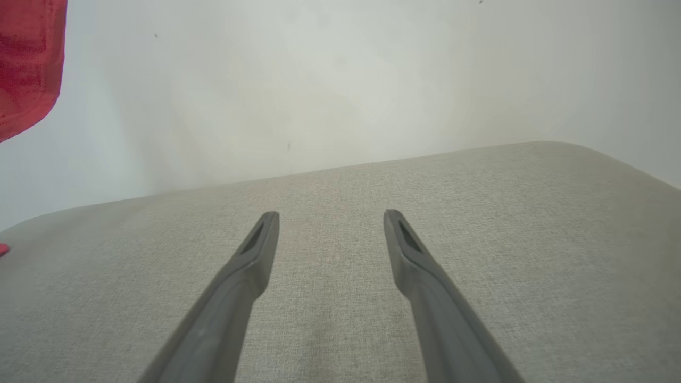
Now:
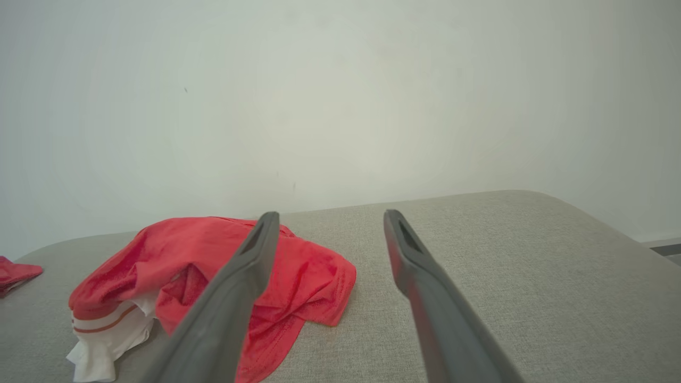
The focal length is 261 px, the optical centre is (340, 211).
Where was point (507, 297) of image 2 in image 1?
[556, 268]
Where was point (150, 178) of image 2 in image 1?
[127, 142]
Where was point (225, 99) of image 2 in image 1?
[200, 41]
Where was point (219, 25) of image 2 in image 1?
out of view
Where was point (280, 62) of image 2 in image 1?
out of view
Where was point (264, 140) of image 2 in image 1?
[250, 91]
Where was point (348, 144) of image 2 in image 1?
[347, 93]
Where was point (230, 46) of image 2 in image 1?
out of view
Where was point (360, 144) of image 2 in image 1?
[362, 92]
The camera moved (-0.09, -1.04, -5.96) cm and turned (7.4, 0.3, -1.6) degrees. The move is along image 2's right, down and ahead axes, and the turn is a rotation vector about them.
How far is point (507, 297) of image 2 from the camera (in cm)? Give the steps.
Match in image 1: (556, 268)
Lens distortion: small
Without the rotation = (556, 268) rotated by (-7.4, -0.3, 1.6) degrees = (560, 311)
Disparity in x = 560 - 507 = 53 px
Pixels from centre = 560 - 340 = 220 px
Depth = (focal length × move right - pixels from centre × move ahead) / disparity = (261 × (-0.09) - 220 × (-5.96)) / 53 = (-23.49 - (-1311.2)) / 53 = 1287.71 / 53 = 24.3 cm
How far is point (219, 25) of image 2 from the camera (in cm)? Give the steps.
Match in image 1: out of view, so can't triangulate
Estimated depth ≈ 49.8 cm
